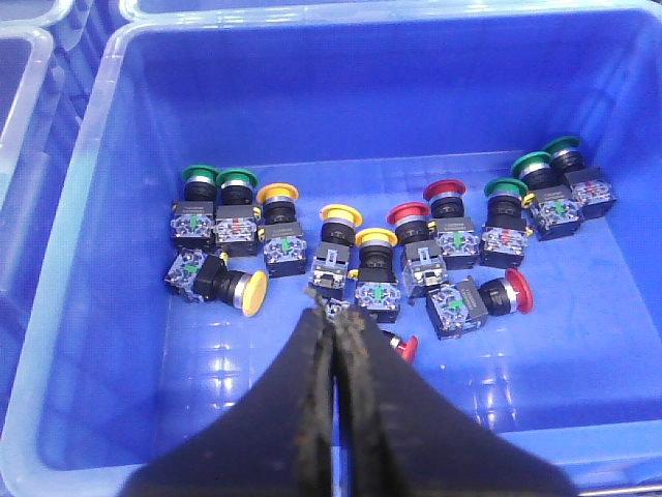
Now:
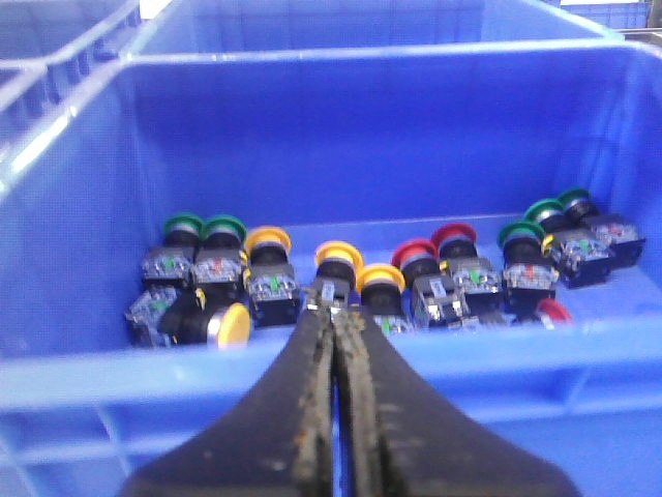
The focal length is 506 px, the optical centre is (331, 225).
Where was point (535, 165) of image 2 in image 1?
[533, 112]
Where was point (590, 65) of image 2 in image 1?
[602, 28]
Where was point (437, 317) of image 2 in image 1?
[420, 283]
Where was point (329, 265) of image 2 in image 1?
[332, 226]
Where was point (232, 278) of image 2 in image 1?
[248, 236]
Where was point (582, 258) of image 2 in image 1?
[555, 220]
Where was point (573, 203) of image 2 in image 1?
[561, 153]
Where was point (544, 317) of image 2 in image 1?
[509, 287]
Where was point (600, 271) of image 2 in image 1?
[569, 228]
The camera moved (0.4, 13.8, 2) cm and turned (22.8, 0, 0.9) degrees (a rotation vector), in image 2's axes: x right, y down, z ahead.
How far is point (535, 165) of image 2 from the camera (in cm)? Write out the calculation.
Match in image 1: (533, 112)
Lens distortion: small
With the camera's turn undone = (533, 112) rotated by (-22.8, 0, -0.9) degrees = (531, 313)
Shift in y = 313 - 165 = 148 px
Pixels from centre = 313 - 225 = 88 px
Depth = (focal length * move down - pixels from centre * move ahead) / shift = (506 * 13.8 - 88 * 2) / 148 = (6982.8 - 176) / 148 = 6806.8 / 148 = 46.0 cm
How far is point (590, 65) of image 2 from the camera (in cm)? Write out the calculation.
Match in image 1: (602, 28)
Lens distortion: small
With the camera's turn undone = (602, 28) rotated by (-22.8, 0, -0.9) degrees = (582, 235)
Shift in y = 235 - 65 = 170 px
Pixels from centre = 235 - 225 = 10 px
Depth = (focal length * move down - pixels from centre * move ahead) / shift = (506 * 13.8 - 10 * 2) / 170 = (6982.8 - 20) / 170 = 6962.8 / 170 = 41.0 cm
